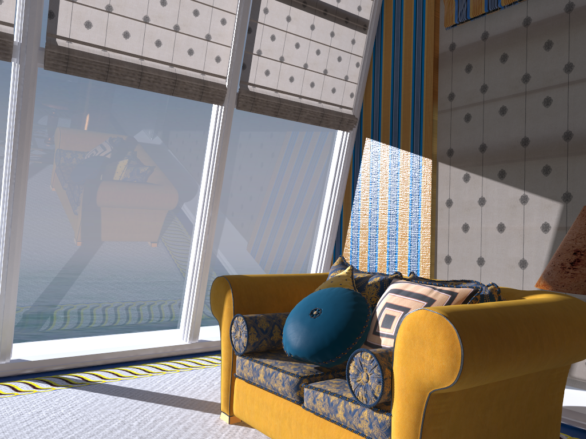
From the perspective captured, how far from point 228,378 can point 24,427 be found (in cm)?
109

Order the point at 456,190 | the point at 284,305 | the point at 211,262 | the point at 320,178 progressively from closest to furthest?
the point at 284,305, the point at 456,190, the point at 211,262, the point at 320,178

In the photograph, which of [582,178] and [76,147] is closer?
[582,178]

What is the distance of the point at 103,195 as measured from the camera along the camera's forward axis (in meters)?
24.8

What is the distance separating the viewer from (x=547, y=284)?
49.8 inches

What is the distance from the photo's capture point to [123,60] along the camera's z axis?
3686 millimetres

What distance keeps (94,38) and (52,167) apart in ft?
73.4

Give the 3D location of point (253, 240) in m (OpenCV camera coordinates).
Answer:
(-2.87, 0.89, 29.02)

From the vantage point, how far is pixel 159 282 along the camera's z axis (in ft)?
87.0

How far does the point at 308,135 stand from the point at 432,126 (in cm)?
2618

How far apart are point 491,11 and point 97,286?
957 inches

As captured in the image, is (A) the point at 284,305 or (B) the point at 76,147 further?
(B) the point at 76,147

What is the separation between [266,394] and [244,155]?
87.8ft

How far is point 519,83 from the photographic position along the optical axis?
3.81 m

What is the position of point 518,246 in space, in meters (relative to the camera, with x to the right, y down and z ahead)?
(1.59, 0.16, 3.76)

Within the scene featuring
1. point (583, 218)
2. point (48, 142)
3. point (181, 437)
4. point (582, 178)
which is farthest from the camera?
point (48, 142)

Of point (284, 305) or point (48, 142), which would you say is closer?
point (284, 305)

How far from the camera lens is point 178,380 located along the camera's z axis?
3.66 meters

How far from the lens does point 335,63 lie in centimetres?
482

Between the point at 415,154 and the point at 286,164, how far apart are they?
2541 centimetres

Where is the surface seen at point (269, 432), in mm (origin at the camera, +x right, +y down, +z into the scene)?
(-168, 1027, 2501)

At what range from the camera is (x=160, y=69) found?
152 inches

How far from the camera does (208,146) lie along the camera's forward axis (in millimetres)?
10511
